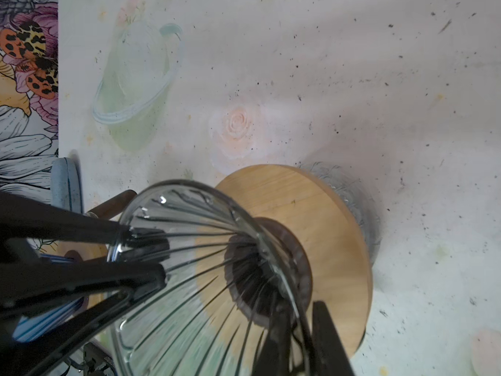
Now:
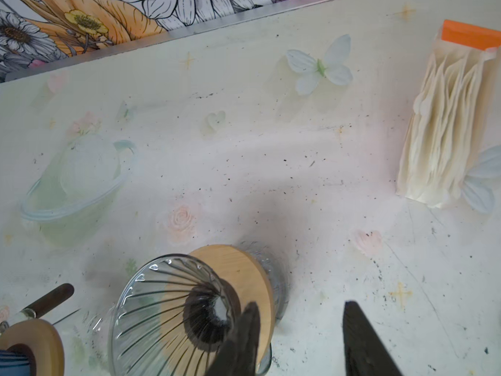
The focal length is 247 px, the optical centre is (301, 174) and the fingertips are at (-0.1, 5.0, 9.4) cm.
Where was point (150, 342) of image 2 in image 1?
[191, 310]
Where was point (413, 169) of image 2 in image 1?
out of view
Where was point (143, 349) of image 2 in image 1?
[183, 318]
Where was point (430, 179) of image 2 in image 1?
out of view
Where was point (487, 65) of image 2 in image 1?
out of view
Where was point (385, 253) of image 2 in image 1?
out of view
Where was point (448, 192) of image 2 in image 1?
out of view
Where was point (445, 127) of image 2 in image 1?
out of view
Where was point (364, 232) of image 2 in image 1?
out of view
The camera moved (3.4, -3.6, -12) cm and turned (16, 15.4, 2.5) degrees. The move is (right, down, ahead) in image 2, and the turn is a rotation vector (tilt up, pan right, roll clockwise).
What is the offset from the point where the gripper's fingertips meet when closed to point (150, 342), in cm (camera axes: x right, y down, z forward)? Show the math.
In image 1: (191, 310)
Lens distortion: small
With the camera's turn undone = (191, 310) rotated by (-16, -15.4, -2.5) degrees = (61, 477)
Parallax in y = 477 - 342 = 135 px
Pixels from centre = 477 - 174 = 303 px
Depth = (focal length * move down - pixels from centre * move ahead) / parallax = (247 * (-3.6) - 303 * (-12)) / 135 = (-889.2 - (-3636)) / 135 = 2746.8 / 135 = 20.3 cm
Right of the camera ≈ -12.4 cm
Down from the camera ≈ 12.8 cm
Offset = (right, down, depth) - fingertips = (-12.4, 12.8, 20.3) - (-0.1, 5.0, 9.4) = (-12.3, 7.8, 10.9) cm
Between the fingers? no
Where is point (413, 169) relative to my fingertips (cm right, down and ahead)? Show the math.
In image 1: out of view, so can't triangulate
Depth ≈ 26.1 cm
Right of the camera = (x - centre x) * depth / focal length = (413 - 301) * 26.1 / 247 = 11.8 cm
Down from the camera = (y - centre y) * depth / focal length = (169 - 174) * 26.1 / 247 = -0.5 cm
Offset = (right, down, depth) - fingertips = (11.8, -0.5, 26.1) - (-0.1, 5.0, 9.4) = (11.9, -5.5, 16.7) cm
Between the fingers? no
